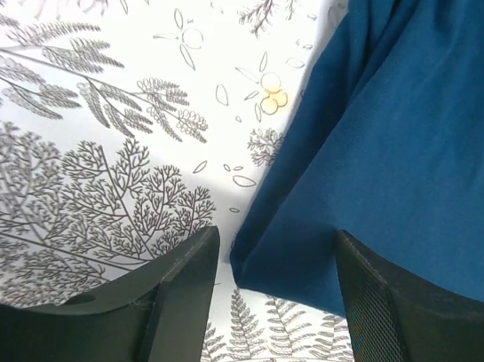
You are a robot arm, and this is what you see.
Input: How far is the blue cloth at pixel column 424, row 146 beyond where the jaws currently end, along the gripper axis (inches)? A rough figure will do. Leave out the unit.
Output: 2
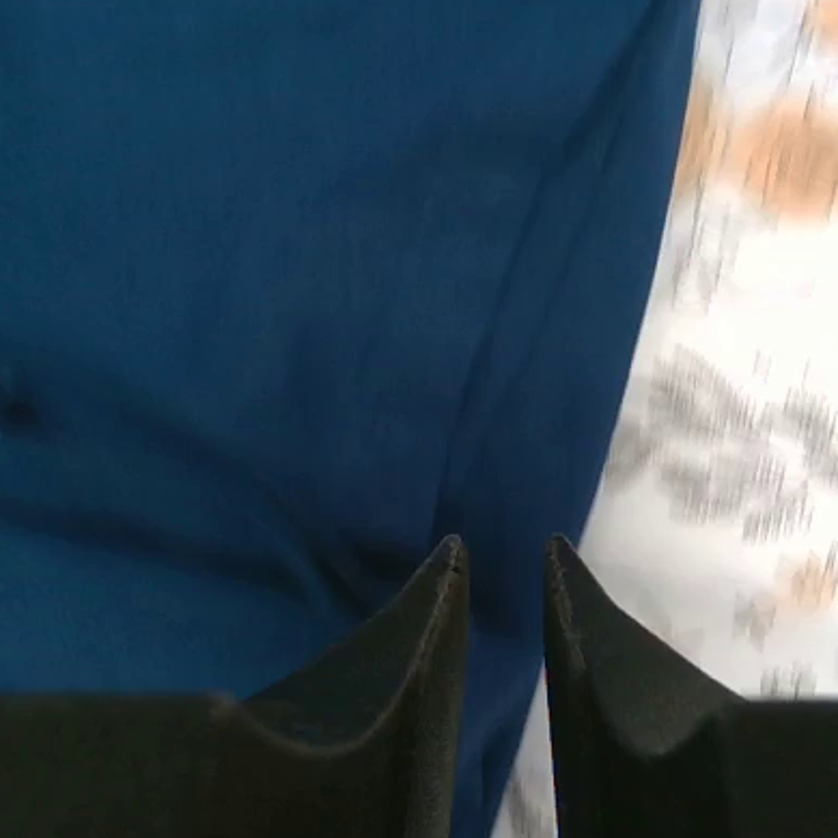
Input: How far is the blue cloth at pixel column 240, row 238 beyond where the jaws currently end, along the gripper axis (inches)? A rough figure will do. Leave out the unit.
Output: 3
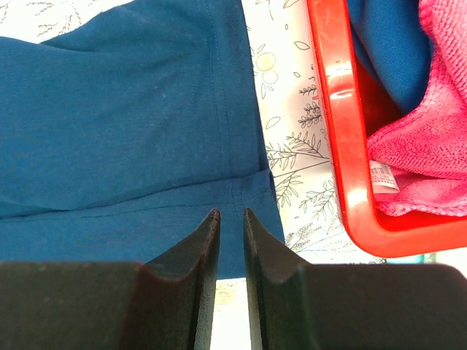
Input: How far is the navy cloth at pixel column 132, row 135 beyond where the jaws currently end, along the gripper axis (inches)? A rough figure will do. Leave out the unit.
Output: 3
